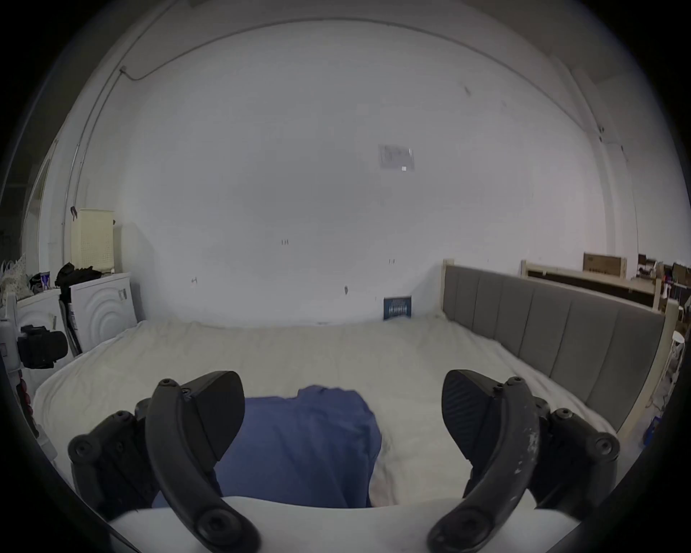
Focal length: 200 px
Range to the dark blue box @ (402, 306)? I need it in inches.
It's 47.9 inches away.

